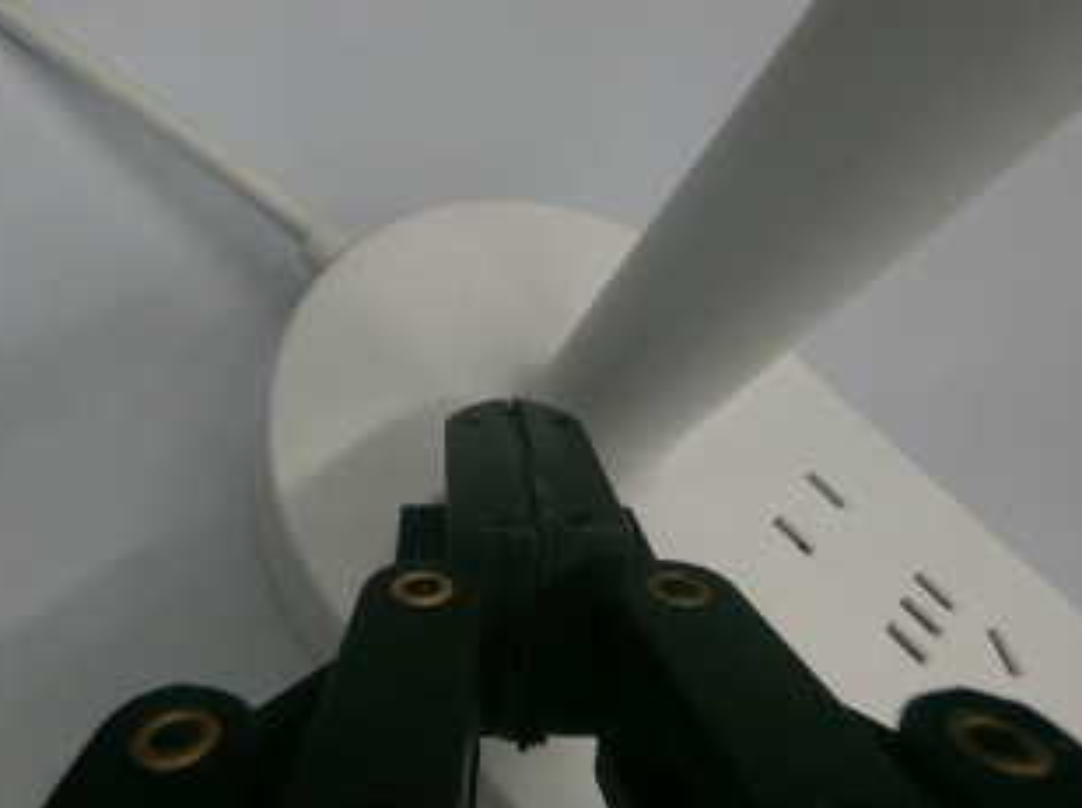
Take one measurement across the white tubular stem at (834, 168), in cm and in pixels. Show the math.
Physical size ≈ 2.1 cm
Edges: (760, 82), (904, 249)
Apparent size = √((904 - 760)² + (249 - 82)²) = 221 px
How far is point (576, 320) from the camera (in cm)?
13.5
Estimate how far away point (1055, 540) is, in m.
0.183
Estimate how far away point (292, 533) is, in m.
0.106
